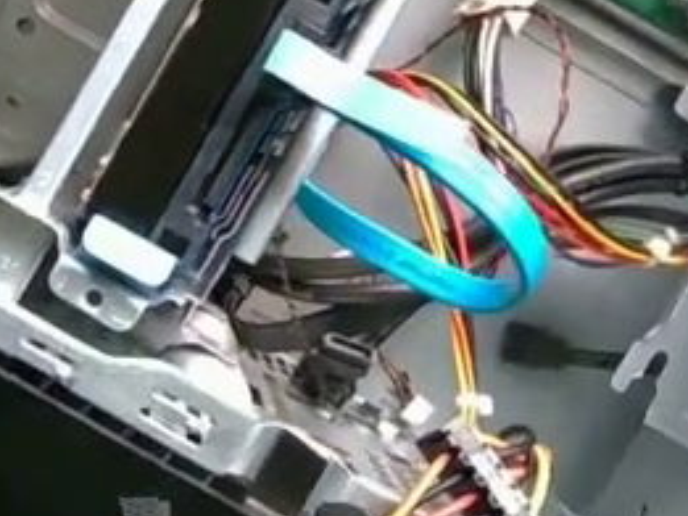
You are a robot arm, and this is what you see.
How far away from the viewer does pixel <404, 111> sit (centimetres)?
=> In this image, the depth of pixel <404, 111> is roughly 17.4 centimetres.
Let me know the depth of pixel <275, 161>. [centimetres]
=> From the viewpoint of this photo, pixel <275, 161> is 19.2 centimetres away.
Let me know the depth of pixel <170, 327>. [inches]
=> Pixel <170, 327> sits 7.6 inches from the camera.
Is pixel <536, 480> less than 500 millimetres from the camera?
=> Yes
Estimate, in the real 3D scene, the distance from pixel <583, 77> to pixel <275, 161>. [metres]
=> A string stretched from pixel <583, 77> to pixel <275, 161> would measure 0.185 metres.
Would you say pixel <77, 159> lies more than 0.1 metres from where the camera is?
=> Yes
